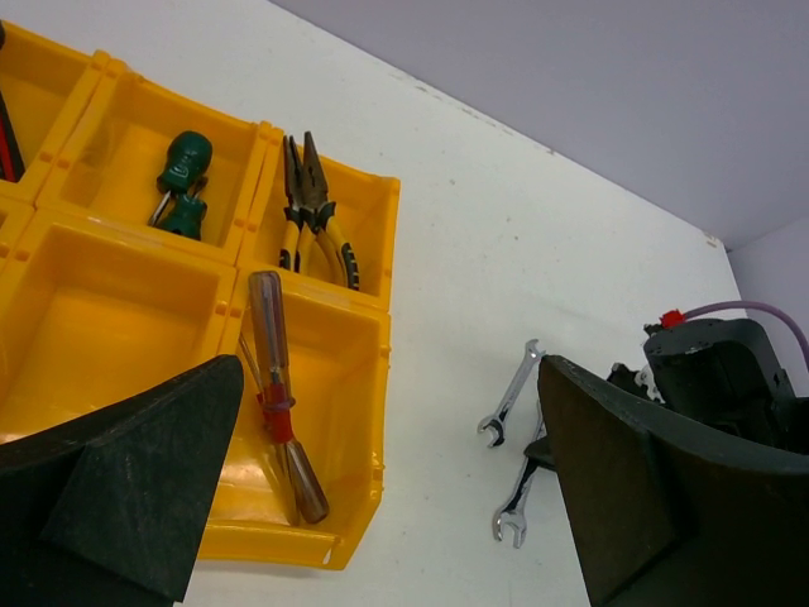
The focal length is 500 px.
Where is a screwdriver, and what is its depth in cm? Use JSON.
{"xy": [271, 373], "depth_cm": 33.0}
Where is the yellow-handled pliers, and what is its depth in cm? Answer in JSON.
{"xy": [312, 224], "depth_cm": 42.1}
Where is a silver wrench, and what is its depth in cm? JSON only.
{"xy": [493, 423], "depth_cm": 48.3}
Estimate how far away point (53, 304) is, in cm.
33.4
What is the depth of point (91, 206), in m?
0.377
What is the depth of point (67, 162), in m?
0.306
